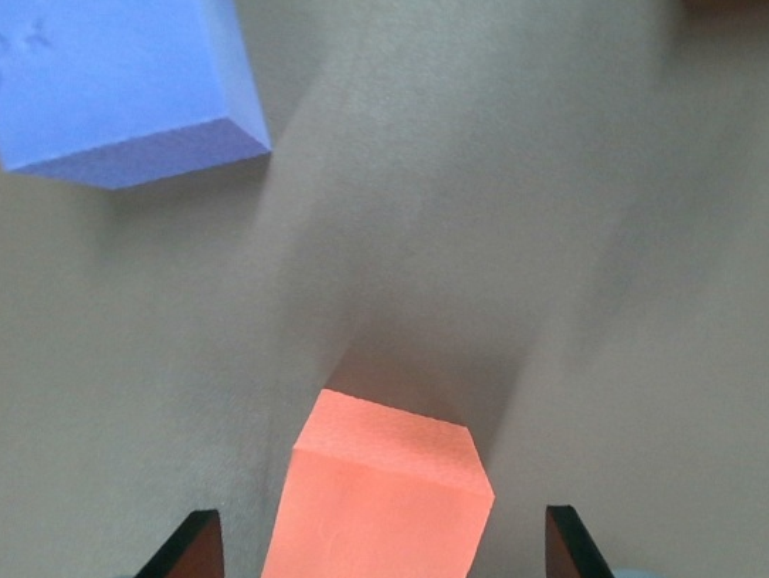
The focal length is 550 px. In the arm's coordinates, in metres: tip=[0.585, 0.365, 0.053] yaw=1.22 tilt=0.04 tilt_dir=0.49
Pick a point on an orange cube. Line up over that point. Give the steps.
Orange cube: pixel (372, 543)
Where the gripper would land: (384, 517)
Error right in the image: about -0.004 m
Error up in the image: about -0.007 m
Image right, in the arm's axes = (cos(yaw), sin(yaw)) = (cos(1.22), sin(1.22)) = (0.344, 0.939)
Image up, in the arm's axes = (-sin(yaw), cos(yaw)) = (-0.939, 0.344)
Move = error right * image right + error up * image up = -0.004 * (0.344, 0.939) + (-0.007) * (-0.939, 0.344) = (0.005, -0.006) m
Goal = tip + move = (0.585, 0.365) + (0.005, -0.006) = (0.590, 0.359) m
Length of the move = sqrt(0.005^2 + (-0.006)^2) = 0.008 m
Lined up before the move (within 0.02 m)? 0.008 < 0.02, so yes
